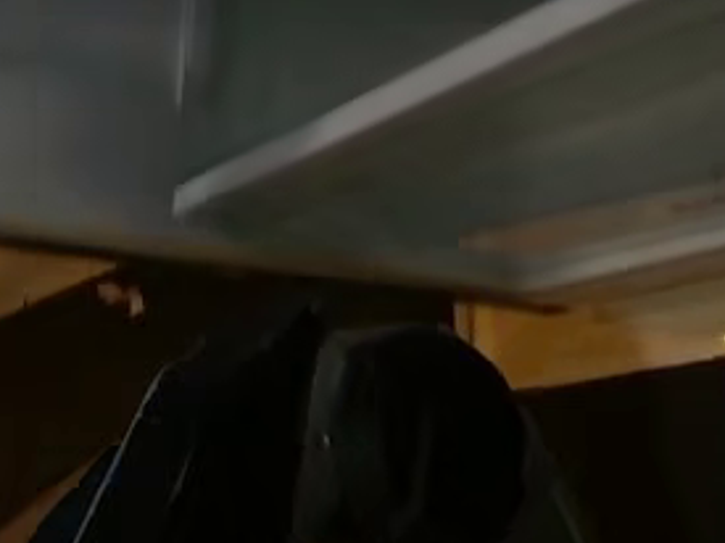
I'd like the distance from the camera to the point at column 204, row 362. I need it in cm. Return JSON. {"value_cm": 9.5}
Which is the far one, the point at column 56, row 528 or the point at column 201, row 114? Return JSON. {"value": "point at column 201, row 114"}
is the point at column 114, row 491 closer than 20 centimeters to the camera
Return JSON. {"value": true}
